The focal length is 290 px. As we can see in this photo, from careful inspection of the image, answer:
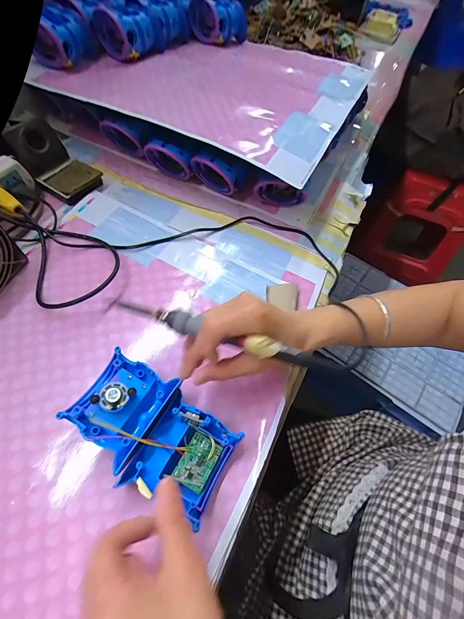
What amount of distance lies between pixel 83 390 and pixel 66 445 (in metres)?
0.055

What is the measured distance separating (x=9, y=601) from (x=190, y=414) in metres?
0.194

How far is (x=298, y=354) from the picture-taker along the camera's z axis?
0.226m

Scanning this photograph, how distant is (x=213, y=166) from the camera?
0.422 metres

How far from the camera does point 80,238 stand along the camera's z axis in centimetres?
40.9

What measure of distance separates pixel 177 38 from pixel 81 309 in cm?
56.8

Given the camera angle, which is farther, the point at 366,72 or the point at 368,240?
the point at 368,240

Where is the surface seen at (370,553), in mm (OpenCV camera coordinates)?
(131, 231, 273)

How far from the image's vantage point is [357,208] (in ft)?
1.610

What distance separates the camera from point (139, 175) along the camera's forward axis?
0.493 meters

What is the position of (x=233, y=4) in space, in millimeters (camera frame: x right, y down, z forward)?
(2, -591, 559)

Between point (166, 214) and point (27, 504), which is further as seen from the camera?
point (166, 214)

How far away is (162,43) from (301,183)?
0.406 meters

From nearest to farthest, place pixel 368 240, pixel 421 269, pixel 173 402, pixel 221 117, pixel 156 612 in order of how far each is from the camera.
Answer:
pixel 156 612 → pixel 173 402 → pixel 221 117 → pixel 421 269 → pixel 368 240

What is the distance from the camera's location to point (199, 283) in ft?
1.274

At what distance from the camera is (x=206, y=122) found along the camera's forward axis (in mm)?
418

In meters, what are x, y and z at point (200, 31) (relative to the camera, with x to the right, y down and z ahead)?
(-0.064, -0.558, 0.580)

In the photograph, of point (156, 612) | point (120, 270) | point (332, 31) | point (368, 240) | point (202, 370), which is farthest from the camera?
point (368, 240)

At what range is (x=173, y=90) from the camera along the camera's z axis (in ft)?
1.504

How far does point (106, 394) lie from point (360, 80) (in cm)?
69.9

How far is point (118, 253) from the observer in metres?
0.399

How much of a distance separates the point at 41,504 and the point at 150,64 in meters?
0.652

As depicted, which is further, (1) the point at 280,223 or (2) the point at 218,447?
(1) the point at 280,223
